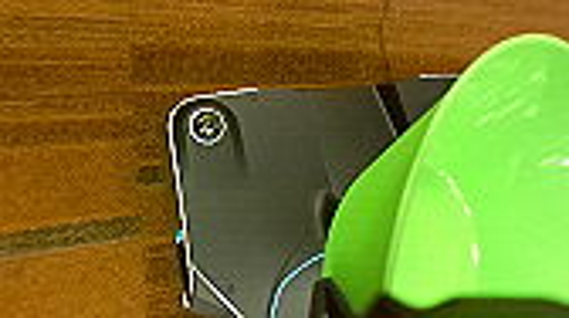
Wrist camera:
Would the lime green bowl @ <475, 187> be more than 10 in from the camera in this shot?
no

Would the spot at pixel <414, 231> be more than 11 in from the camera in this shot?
no

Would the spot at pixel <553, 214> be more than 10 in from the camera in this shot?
no

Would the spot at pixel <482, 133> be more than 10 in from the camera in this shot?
no

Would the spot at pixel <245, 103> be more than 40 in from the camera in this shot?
no

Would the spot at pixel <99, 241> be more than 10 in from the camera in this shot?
yes

